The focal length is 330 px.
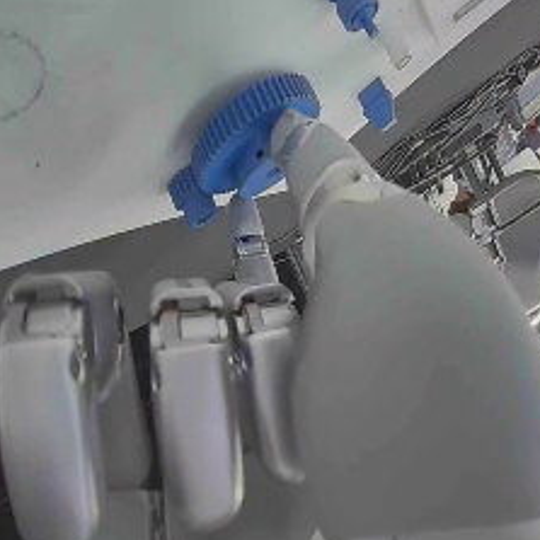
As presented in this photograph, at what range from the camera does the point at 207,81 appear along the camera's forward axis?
0.353 feet

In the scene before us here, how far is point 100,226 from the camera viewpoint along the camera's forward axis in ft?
0.488

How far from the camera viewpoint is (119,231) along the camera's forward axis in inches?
6.49

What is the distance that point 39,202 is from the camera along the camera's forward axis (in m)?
0.104

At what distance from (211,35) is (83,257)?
125 mm

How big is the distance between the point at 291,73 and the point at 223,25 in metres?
0.047

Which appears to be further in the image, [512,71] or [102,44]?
[512,71]

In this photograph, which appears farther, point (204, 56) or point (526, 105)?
point (526, 105)

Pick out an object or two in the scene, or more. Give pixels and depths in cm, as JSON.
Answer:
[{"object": "gear", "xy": [240, 144], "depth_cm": 13.2}]

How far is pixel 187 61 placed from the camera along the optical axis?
9.4cm

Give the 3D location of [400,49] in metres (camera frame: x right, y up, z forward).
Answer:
(0.060, 0.085, 0.133)

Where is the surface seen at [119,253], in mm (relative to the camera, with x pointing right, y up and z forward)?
(-95, 8, 199)

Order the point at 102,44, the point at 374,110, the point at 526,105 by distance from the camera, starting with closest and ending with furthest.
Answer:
the point at 102,44 → the point at 374,110 → the point at 526,105

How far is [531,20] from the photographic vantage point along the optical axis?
235 mm

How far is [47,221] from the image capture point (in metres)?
0.117

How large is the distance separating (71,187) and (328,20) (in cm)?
10.9

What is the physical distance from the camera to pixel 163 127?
0.380 ft

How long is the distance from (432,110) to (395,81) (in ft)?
0.784
